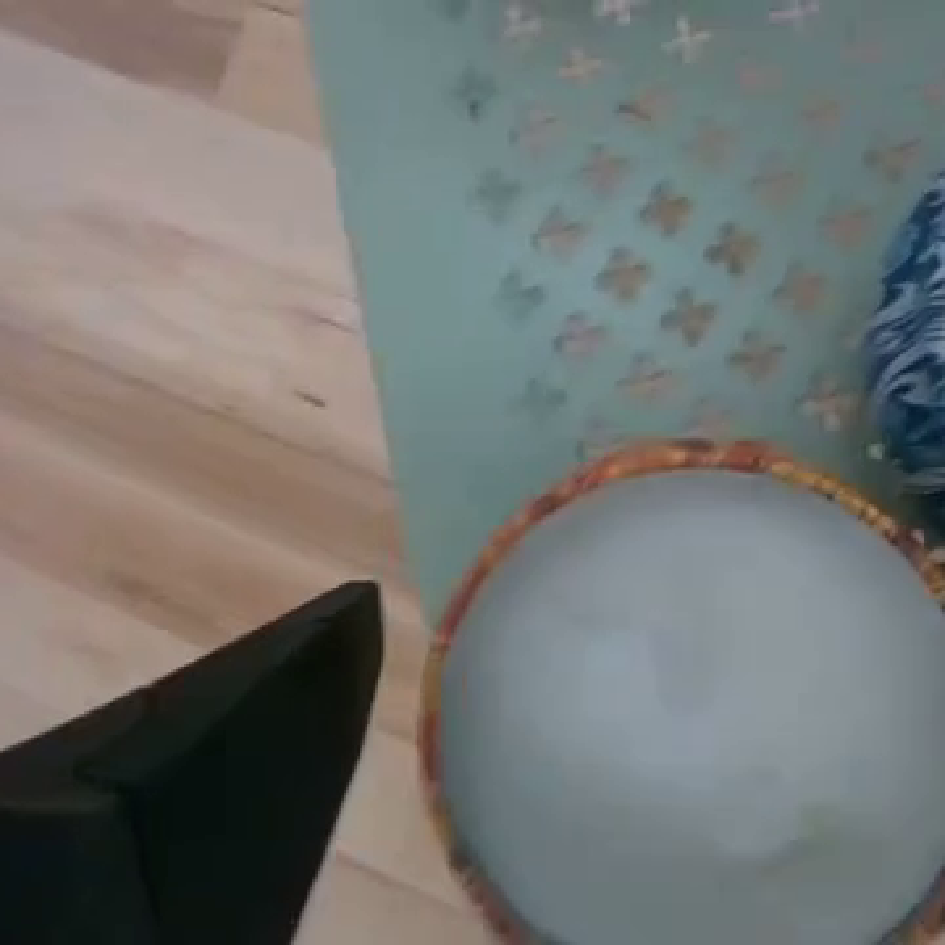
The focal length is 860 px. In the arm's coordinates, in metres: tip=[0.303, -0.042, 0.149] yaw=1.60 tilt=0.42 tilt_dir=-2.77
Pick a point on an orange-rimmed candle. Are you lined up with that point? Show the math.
Orange-rimmed candle: pixel (707, 696)
Going straight down, the gripper lands at: (671, 622)
Error right in the image ≈ 0.005 m
Error up in the image ≈ -0.008 m
Image right, in the arm's axes = (cos(yaw), sin(yaw)) = (cos(1.60), sin(1.60)) = (-0.029, 1.000)
Image up, in the arm's axes = (-sin(yaw), cos(yaw)) = (-1.000, -0.029)
Move = error right × image right + error up × image up = 0.005 × (-0.029, 1.000) + (-0.008) × (-1.000, -0.029) = (0.008, 0.005) m
New position = tip + move = (0.303, -0.042) + (0.008, 0.005) = (0.311, -0.037) m
Distance to move = √(0.008² + 0.005²) = 0.009 m
Lined up (within 0.02 m)? 0.009 < 0.02, so yes
